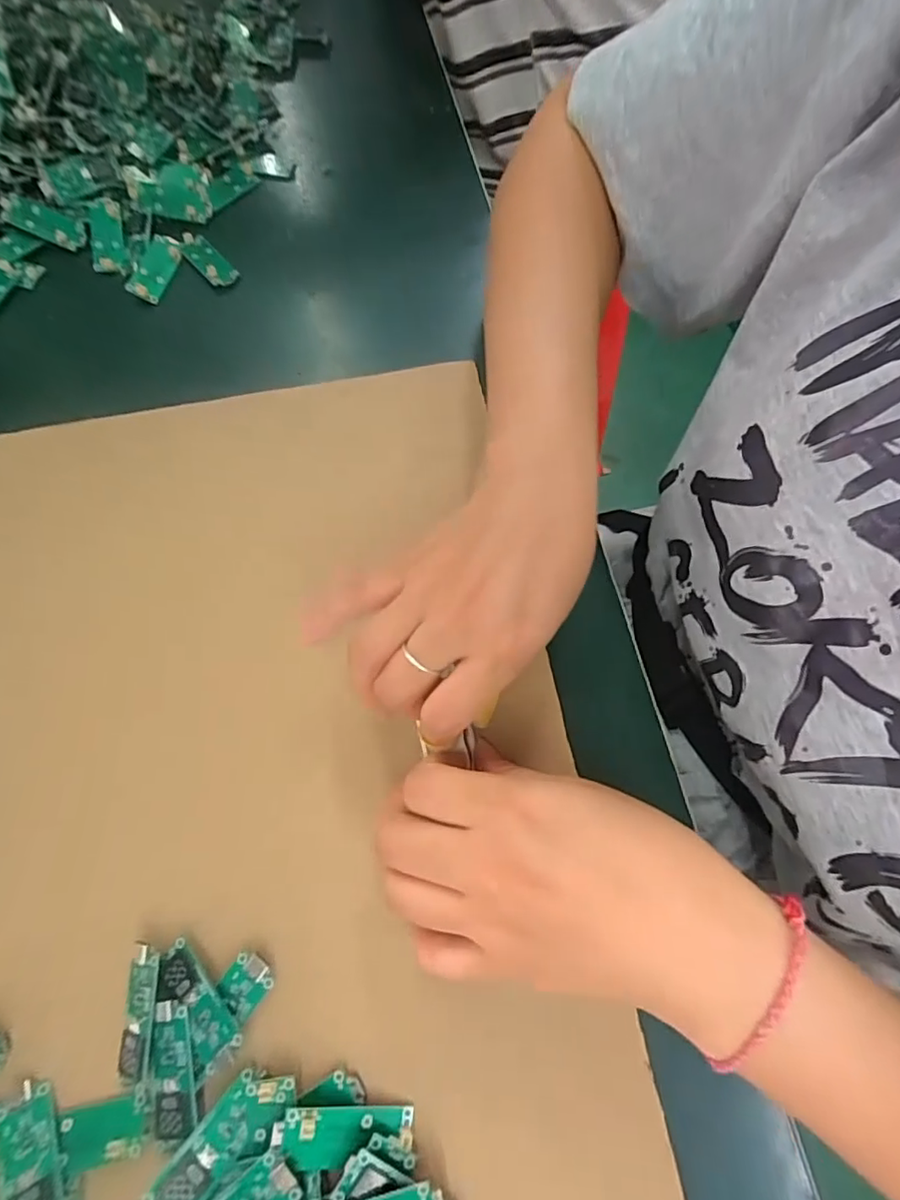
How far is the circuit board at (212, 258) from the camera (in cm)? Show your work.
Opposite edges: (183, 235), (234, 285)
Real span ≈ 4.7 cm
Apparent span = √((234 − 183)² + (285 − 235)²) = 71 px
Focal length ≈ 550 px
Depth = focal length × real span / apparent span = 550 × 4.7 / 71 = 36.4 cm
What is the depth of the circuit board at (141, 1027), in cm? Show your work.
Opposite edges: (148, 944), (129, 1090)
Real span ≈ 5.8 cm
Apparent span = √((148 − 129)² + (1090 − 944)²) = 147 px
Depth = focal length × real span / apparent span = 550 × 5.8 / 147 = 21.7 cm
